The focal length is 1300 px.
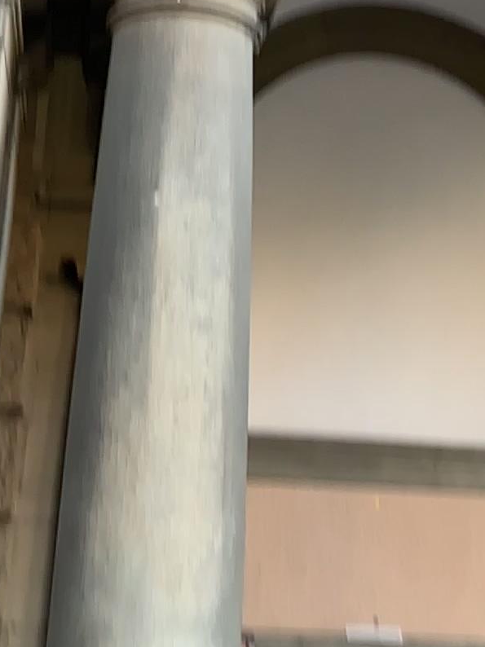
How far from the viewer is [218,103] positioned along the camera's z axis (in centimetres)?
290

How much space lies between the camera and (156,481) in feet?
9.03

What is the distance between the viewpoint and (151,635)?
107 inches

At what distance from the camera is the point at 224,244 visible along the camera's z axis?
284 cm
